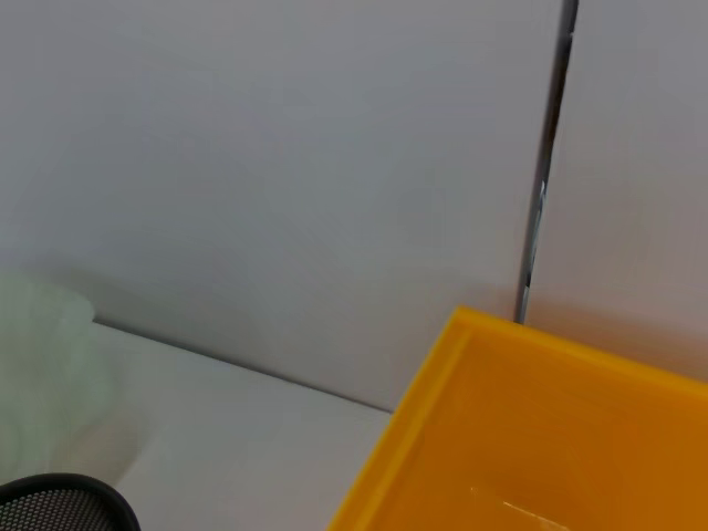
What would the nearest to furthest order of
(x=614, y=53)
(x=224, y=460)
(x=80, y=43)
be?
1. (x=614, y=53)
2. (x=80, y=43)
3. (x=224, y=460)

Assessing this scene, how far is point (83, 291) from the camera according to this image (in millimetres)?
461

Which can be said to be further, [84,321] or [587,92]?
[84,321]

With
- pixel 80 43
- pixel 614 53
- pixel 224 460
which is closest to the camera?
pixel 614 53

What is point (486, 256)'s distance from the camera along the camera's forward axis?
1.007ft

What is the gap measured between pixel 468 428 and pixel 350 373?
0.091 meters

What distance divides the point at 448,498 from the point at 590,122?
19.8cm

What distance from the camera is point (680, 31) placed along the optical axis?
0.230m

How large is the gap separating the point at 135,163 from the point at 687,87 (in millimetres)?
261

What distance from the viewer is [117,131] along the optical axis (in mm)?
345

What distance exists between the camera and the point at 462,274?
1.048ft

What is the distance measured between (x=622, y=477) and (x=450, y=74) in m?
0.200

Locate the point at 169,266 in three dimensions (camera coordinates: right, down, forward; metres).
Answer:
(-0.115, -0.001, 0.402)

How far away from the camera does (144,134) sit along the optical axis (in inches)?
13.31

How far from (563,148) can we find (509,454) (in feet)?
0.510

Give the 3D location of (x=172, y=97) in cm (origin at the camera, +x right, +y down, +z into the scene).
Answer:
(-8.9, -7.9, 31.5)

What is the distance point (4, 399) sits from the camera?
0.400 metres

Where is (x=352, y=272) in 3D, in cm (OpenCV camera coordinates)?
(-0.5, 0.3, 34.7)

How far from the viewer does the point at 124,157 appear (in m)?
0.355

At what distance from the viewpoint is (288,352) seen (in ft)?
1.347

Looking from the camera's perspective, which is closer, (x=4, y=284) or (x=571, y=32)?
(x=571, y=32)

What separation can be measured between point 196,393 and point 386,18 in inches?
10.10

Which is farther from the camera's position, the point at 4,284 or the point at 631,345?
the point at 4,284
